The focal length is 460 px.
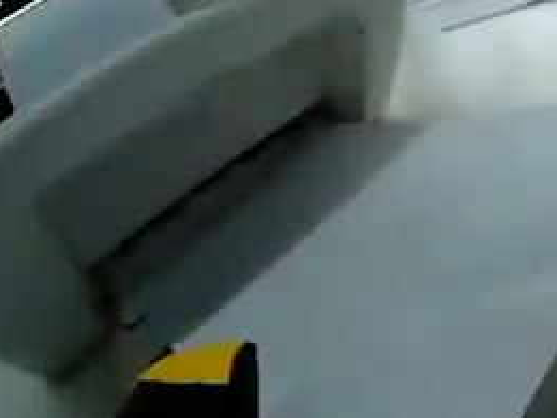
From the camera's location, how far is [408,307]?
19.4cm

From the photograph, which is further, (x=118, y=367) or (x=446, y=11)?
(x=446, y=11)

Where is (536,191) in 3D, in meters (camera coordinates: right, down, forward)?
(0.139, -0.007, 0.218)

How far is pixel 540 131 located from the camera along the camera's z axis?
0.261 meters

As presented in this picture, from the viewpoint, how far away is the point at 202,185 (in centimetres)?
38.9

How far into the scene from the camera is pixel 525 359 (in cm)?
14.6

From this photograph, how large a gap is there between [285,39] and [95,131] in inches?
5.01

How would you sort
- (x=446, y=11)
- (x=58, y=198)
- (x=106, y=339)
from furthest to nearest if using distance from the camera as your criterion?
(x=446, y=11) > (x=106, y=339) > (x=58, y=198)

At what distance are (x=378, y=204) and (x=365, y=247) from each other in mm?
38

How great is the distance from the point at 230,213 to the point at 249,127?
0.225 feet

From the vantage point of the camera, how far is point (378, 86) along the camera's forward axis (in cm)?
35.6

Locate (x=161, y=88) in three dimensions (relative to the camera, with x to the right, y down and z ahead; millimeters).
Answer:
(-65, -59, 230)

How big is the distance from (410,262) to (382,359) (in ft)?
0.188

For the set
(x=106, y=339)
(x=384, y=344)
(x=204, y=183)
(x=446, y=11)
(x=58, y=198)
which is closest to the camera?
(x=384, y=344)

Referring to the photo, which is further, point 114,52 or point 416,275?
point 114,52

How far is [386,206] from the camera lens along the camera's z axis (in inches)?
10.20

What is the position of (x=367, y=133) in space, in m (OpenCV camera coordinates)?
(0.068, -0.057, 0.338)

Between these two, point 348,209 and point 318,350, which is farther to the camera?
point 348,209

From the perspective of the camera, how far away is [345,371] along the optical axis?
0.181m

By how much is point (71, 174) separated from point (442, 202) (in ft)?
0.669

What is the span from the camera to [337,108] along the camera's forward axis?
0.378 metres

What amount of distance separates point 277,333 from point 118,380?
113 mm

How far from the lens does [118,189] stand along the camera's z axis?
288 millimetres
